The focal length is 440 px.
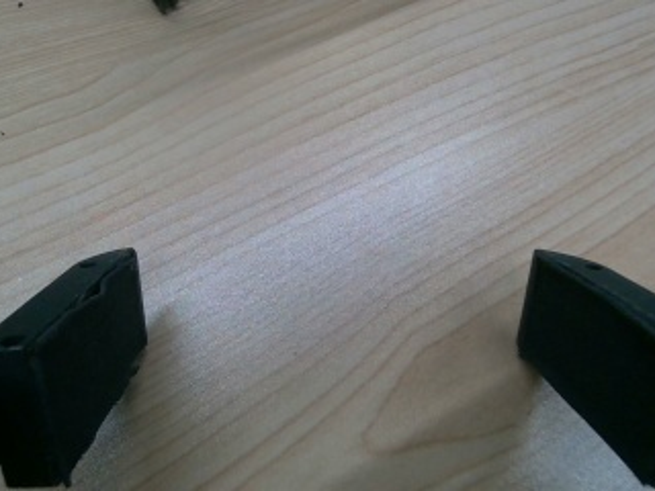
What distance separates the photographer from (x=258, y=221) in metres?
0.11

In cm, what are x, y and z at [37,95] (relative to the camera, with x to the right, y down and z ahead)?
(-8.8, -4.6, 12.7)

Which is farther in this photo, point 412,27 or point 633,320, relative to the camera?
point 412,27

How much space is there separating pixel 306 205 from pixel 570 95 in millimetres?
92

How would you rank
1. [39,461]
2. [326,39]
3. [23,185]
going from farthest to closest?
[326,39], [23,185], [39,461]

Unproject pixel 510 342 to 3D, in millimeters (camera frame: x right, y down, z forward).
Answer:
(41, 22, 104)

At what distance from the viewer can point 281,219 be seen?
11.4 centimetres

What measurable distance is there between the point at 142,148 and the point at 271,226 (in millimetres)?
45

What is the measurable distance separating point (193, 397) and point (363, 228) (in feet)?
0.19

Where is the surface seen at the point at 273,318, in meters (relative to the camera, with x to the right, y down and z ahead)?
(-0.013, 0.017, 0.102)

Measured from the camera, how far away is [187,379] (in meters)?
0.09

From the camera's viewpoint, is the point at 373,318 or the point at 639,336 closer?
the point at 639,336

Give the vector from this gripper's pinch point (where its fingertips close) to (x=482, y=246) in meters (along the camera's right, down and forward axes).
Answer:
(0.038, -0.006, 0.003)

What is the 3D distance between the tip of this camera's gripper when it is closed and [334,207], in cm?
1.7

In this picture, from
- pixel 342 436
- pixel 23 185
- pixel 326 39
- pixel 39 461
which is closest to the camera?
pixel 39 461

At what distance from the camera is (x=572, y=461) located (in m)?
0.09

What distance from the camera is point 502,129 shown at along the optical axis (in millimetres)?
134

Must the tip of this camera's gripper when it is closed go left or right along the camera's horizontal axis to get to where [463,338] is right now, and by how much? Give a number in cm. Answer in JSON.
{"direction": "right", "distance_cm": 3.1}

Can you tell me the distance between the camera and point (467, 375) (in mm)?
100

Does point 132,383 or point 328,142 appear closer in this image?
point 132,383

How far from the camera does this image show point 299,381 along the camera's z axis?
96mm

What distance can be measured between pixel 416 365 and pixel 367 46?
104 mm

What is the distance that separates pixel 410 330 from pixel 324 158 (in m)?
0.05

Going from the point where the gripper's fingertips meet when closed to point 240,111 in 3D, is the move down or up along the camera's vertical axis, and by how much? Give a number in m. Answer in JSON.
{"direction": "up", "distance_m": 0.046}

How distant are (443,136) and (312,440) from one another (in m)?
0.09

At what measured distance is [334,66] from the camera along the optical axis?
5.58 inches

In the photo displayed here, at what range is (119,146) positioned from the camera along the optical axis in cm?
12.1
